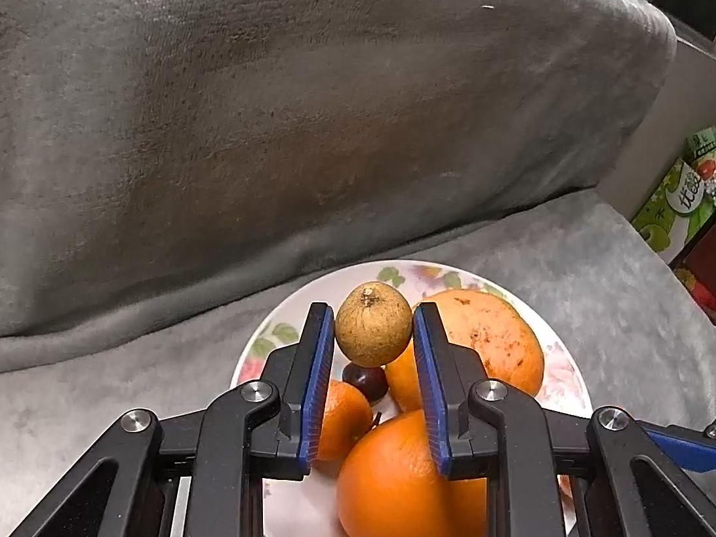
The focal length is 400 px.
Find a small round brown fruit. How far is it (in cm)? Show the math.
Position in the image: (372, 324)
Edge pixels: (345, 353), (402, 295)
Apparent size = √((402 - 345)² + (353 - 295)²) = 81 px
Physical size ≈ 2.7 cm
Depth = focal length · physical size / apparent size = 400 · 2.7 / 81 = 13.3 cm
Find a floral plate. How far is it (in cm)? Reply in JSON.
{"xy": [303, 528], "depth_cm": 12.1}
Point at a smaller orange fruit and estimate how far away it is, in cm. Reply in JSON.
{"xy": [347, 412], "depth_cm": 14.9}
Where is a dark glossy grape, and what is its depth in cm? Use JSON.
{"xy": [368, 380], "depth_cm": 17.8}
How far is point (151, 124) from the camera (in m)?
0.118
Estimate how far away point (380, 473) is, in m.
0.108
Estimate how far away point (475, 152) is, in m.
0.237
